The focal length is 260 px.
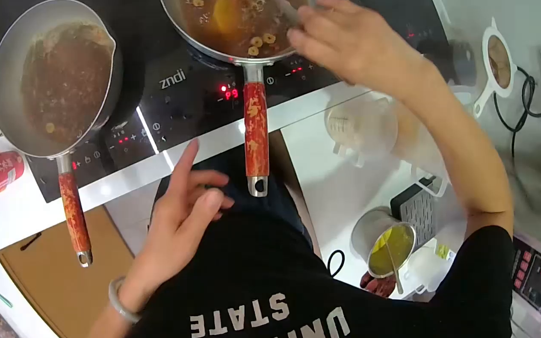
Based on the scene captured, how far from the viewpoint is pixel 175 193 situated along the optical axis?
0.248 m

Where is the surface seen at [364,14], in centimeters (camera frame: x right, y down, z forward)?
(9.3, -13.7, 19.9)

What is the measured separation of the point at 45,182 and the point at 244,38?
40.8cm

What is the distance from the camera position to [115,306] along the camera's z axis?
236mm

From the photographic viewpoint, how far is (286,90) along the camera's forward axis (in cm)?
38.9

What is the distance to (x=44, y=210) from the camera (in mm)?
473

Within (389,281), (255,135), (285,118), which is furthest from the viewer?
(389,281)

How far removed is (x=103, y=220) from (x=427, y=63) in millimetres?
1343

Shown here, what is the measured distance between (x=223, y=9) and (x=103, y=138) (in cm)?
26.8

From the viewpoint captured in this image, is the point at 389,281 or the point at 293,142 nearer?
the point at 293,142

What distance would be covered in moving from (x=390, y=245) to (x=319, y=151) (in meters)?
0.317

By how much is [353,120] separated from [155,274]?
0.462m

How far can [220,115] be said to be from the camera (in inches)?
15.02

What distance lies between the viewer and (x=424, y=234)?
614 millimetres

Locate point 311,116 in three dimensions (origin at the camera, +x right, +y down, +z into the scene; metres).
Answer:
(0.082, -0.102, 0.505)

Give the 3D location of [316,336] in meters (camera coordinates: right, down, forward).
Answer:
(0.043, 0.134, 0.180)

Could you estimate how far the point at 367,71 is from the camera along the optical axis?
20.8 centimetres

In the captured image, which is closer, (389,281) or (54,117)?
(54,117)

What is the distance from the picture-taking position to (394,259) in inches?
22.50

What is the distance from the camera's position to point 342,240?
0.602 meters

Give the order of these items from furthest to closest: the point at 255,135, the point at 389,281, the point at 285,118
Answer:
the point at 389,281
the point at 285,118
the point at 255,135

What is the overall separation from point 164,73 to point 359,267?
0.639 meters
